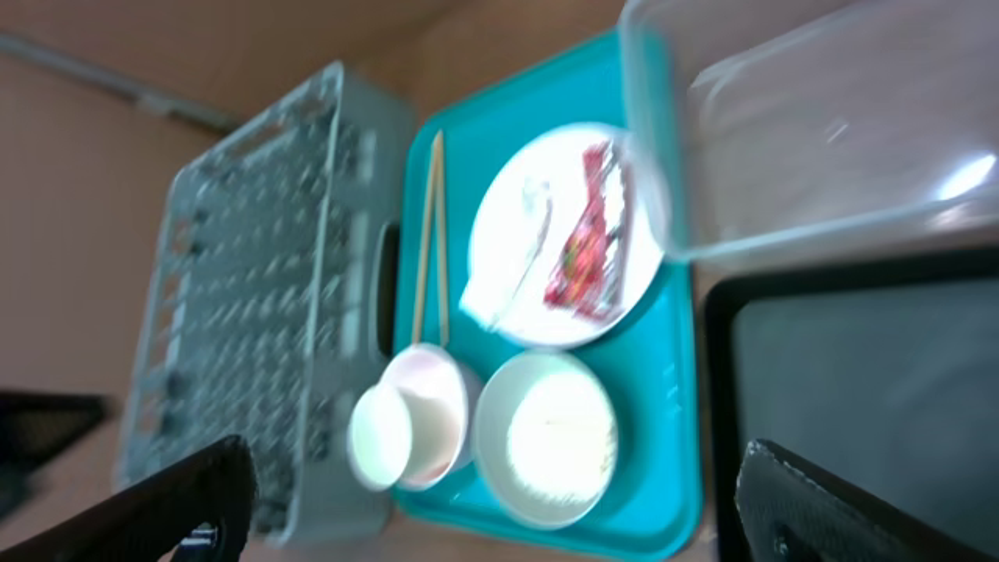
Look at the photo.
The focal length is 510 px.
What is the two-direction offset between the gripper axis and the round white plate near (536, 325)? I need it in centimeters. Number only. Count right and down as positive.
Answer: (3.2, 14.0)
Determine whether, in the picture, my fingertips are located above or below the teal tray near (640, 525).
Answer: above
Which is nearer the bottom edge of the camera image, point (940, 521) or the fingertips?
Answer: point (940, 521)
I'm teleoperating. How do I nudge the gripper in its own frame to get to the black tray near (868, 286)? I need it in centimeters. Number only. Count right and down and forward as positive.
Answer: (21.6, 5.4, 19.4)
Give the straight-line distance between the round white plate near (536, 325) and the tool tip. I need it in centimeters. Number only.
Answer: 33.1
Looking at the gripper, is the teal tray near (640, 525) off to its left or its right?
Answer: right
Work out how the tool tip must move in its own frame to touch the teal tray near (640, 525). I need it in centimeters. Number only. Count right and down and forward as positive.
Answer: (10.0, 22.9, 17.6)
